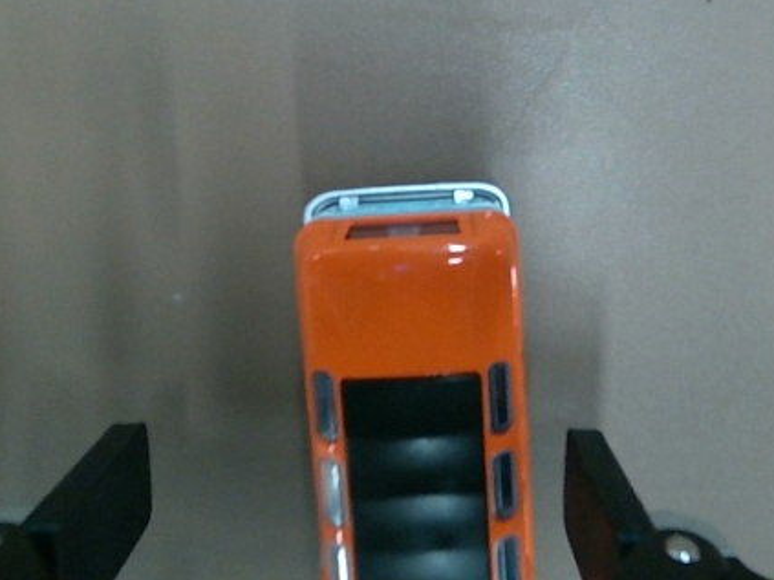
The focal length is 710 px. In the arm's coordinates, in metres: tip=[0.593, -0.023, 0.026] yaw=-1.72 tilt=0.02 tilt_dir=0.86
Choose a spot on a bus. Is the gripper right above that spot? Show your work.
Bus: at (410, 407)
Where the gripper would land: (364, 447)
Offset right in the picture: about 0.012 m
Offset up in the picture: about 0.017 m
Picture right, in the arm's axes = (cos(yaw), sin(yaw)) = (cos(-1.72), sin(-1.72)) = (-0.149, -0.989)
Picture up, in the arm's axes = (-sin(yaw), cos(yaw)) = (0.989, -0.149)
Move = offset right * picture right + offset up * picture up = 0.012 * (-0.149, -0.989) + 0.017 * (0.989, -0.149) = (0.015, -0.014) m
Target = tip + move = (0.593, -0.023) + (0.015, -0.014) = (0.608, -0.037) m
Distance to move = sqrt(0.015^2 + (-0.014)^2) = 0.021 m
Lined up (within 0.02 m)? 0.021 >= 0.02, so no
